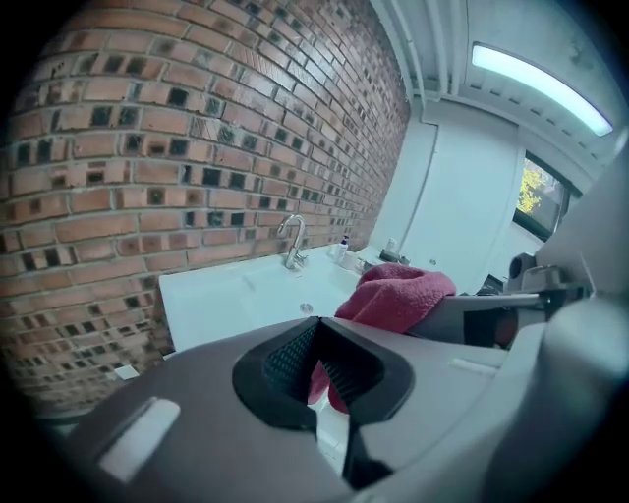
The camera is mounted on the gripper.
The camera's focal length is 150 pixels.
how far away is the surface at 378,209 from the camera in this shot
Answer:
60.2in
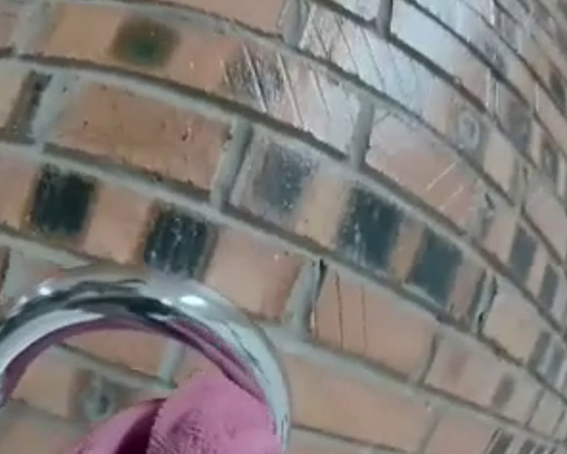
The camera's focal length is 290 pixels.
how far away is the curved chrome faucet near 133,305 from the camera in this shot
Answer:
3.0in
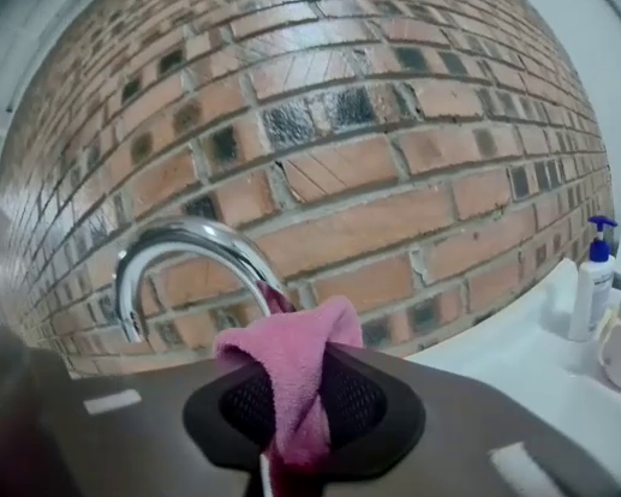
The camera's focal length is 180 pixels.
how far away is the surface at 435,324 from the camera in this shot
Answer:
7.4in
